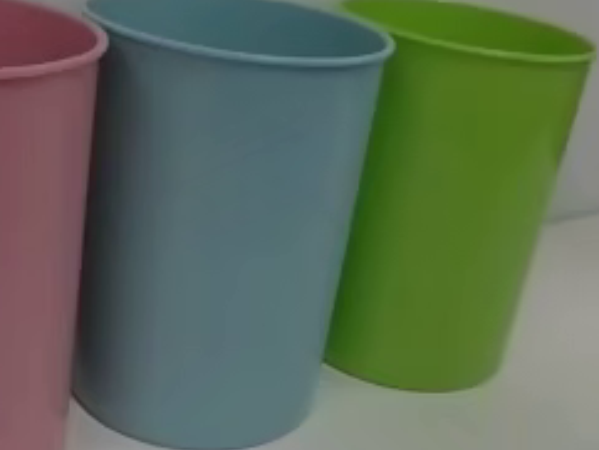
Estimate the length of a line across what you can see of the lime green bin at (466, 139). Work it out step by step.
Actual span ~ 26.2 cm
Opposite edges: (452, 388), (468, 5)
Span in pixels = sqrt((468 - 452)**2 + (388 - 5)**2) = 383 px
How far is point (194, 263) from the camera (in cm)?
49.2
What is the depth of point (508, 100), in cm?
55.6
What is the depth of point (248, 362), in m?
0.523
